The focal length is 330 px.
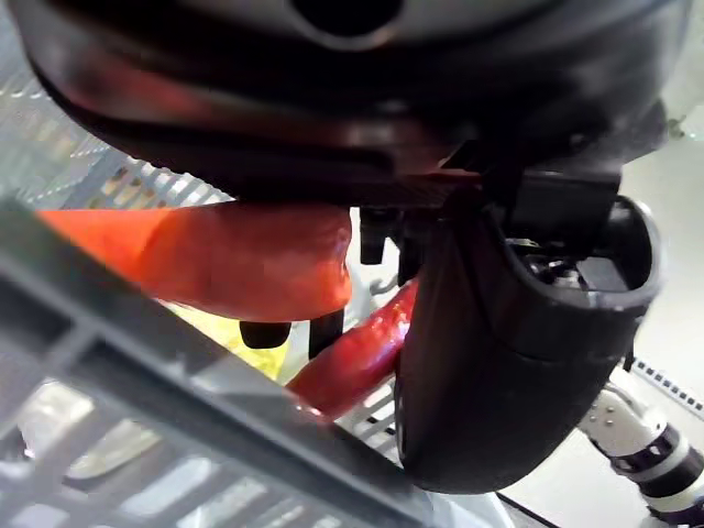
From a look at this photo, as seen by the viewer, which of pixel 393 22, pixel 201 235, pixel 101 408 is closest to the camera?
pixel 393 22

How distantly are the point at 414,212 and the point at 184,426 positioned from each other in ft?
0.285

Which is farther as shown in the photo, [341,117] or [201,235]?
[201,235]

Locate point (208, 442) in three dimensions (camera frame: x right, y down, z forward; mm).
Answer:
(-33, 34, 71)

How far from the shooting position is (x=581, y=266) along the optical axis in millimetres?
50

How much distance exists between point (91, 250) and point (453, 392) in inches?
4.47

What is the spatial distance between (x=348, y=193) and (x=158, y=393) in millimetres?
57

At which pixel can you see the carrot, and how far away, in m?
(242, 257), 0.086 m

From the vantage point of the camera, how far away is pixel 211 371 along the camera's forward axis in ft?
0.244

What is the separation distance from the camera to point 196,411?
0.069 meters

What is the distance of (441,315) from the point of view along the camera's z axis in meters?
0.060

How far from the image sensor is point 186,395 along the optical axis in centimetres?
6.8

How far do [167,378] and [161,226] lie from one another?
52 mm

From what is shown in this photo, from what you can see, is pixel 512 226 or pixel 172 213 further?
pixel 172 213

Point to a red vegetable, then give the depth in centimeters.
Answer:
(353, 358), 11.6 centimeters

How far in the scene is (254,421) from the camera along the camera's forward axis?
76 mm

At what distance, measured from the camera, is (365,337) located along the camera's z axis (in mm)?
123

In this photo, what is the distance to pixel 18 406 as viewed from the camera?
0.209 ft

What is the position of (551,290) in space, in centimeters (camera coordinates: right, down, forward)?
(2.6, 0.1, 4.5)
